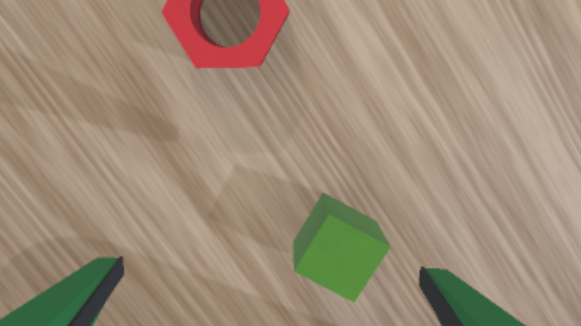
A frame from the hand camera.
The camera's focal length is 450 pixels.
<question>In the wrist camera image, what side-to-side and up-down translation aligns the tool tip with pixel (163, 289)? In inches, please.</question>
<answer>2in left / 2in down</answer>
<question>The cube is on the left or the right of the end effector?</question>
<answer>right</answer>
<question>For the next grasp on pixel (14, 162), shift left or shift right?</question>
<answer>left</answer>
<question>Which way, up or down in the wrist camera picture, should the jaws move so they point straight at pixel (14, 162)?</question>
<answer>up</answer>
